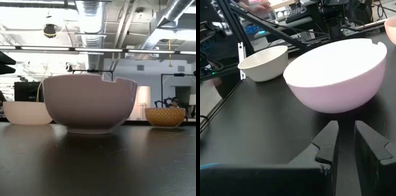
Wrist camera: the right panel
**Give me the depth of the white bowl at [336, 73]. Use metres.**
The white bowl at [336, 73] sits about 0.416 metres away.

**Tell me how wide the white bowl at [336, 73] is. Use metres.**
0.169 metres wide.

